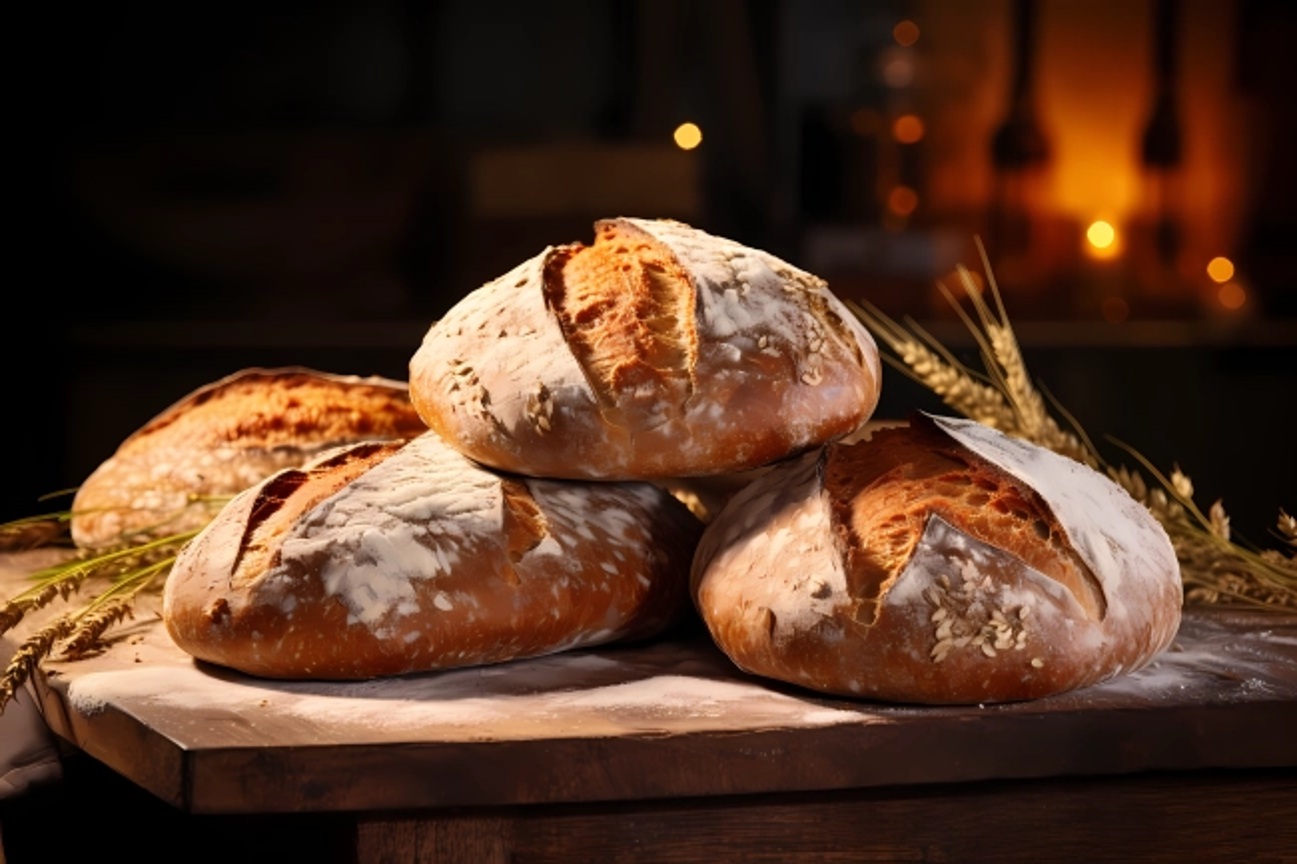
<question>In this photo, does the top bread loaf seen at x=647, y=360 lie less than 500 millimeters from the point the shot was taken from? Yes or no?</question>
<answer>No</answer>
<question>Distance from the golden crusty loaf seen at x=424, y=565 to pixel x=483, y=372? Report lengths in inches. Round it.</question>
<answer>About 4 inches.</answer>
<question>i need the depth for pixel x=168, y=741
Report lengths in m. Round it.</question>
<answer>0.97 meters or so.</answer>
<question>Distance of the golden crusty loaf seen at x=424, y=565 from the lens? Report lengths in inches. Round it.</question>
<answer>I'd estimate 42 inches.</answer>
